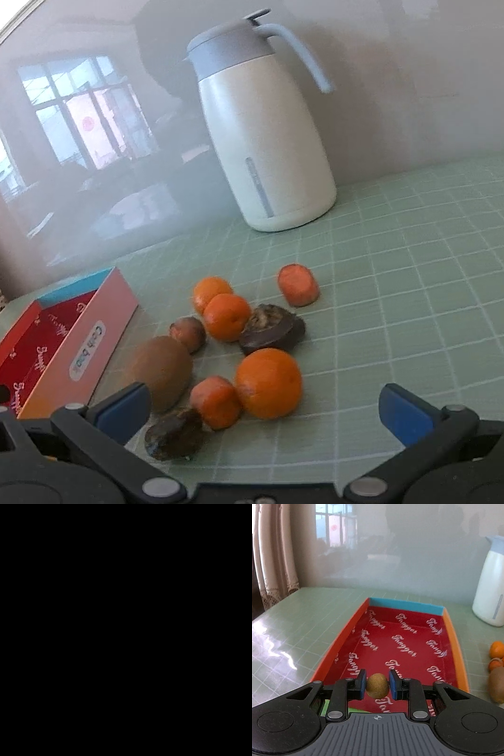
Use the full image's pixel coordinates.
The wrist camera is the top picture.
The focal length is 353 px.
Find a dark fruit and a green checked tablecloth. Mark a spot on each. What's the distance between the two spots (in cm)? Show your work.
Dark fruit: at (272, 335), depth ~ 23.7 cm
Green checked tablecloth: at (487, 290), depth ~ 22.1 cm
Offset across the image ~ 16.1 cm
Depth offset = 23.7 - 22.1 = 1.6 cm
Straight-line distance = sqrt(offset across the image**2 + depth offset**2) = sqrt(16.1**2 + 1.6**2) = 16.2 cm
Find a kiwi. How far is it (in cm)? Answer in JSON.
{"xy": [161, 373], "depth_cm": 23.3}
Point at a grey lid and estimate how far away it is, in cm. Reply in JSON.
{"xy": [228, 49], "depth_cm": 30.1}
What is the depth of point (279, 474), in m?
0.18
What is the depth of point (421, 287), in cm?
25.2
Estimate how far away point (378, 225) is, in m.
0.35
